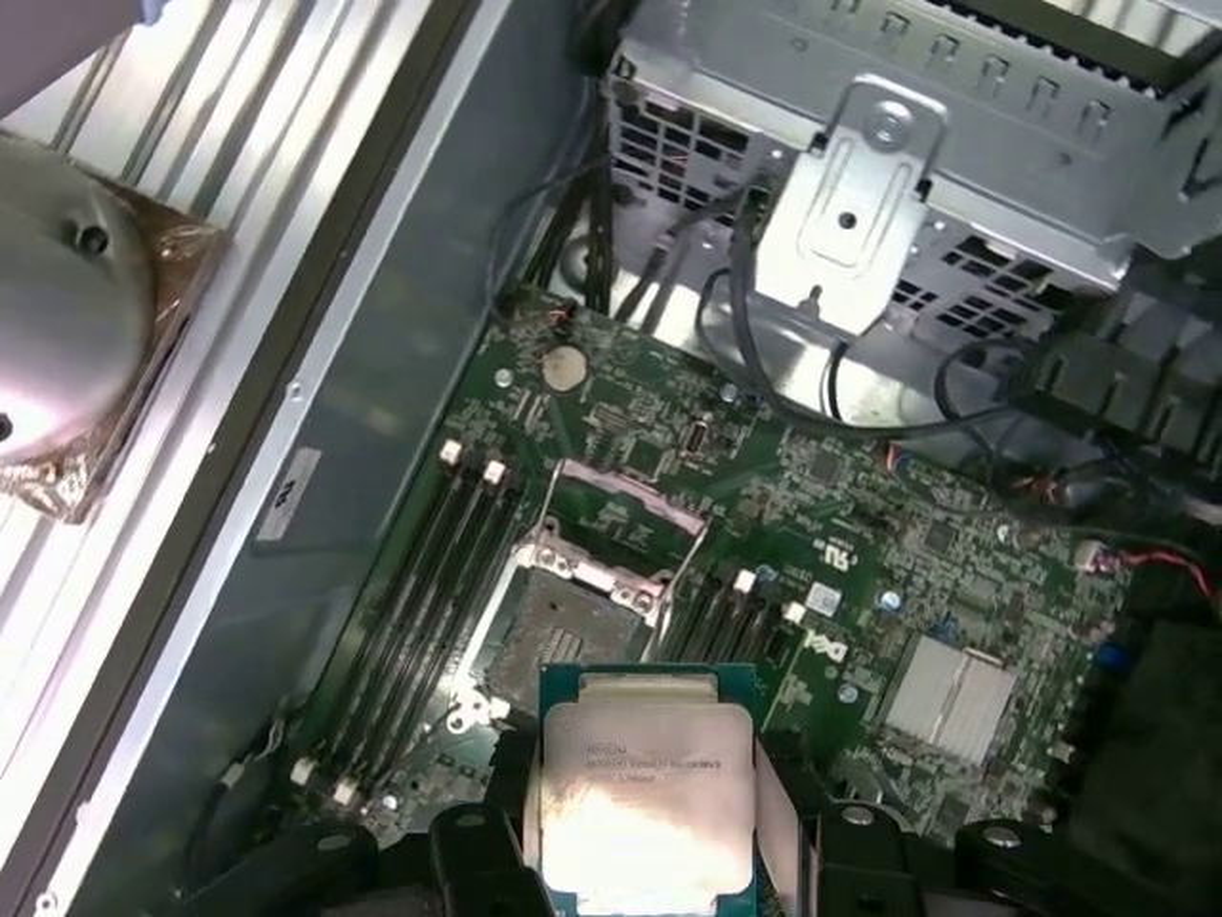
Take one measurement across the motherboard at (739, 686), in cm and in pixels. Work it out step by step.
True span ≈ 30.9 cm
Edge pixels: (389, 531), (1048, 823)
Span in the image = √((1048 - 389)² + (823 - 531)²) = 721 px
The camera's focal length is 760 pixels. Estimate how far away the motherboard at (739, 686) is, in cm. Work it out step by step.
Distance = focal length · true span / span in the image = 760 · 30.9 / 721 = 32.6 cm
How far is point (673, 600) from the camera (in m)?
0.331
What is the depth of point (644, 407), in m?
0.337
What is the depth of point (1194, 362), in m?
0.259
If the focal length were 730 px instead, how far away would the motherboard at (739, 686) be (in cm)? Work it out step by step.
Distance = focal length · true span / span in the image = 730 · 30.9 / 721 = 31.3 cm
